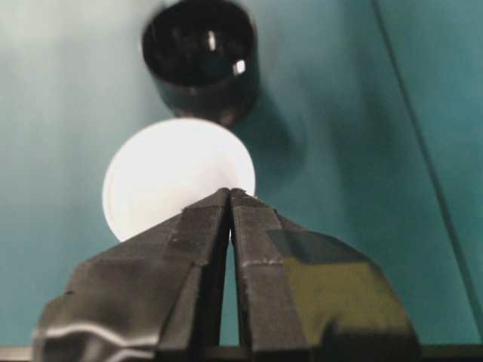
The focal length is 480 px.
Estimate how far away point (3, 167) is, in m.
0.345
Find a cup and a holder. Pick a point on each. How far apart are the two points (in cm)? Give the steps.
Cup: at (174, 185), depth: about 29.0 cm
Holder: at (200, 61), depth: about 32.7 cm
Gap across the image: about 8.9 cm
Depth gap = 32.7 - 29.0 = 3.7 cm
Straight-line distance = sqrt(gap across the image^2 + depth gap^2) = sqrt(8.9^2 + 3.7^2) = 9.6 cm
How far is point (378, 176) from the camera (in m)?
0.322
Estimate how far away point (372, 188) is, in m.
0.319
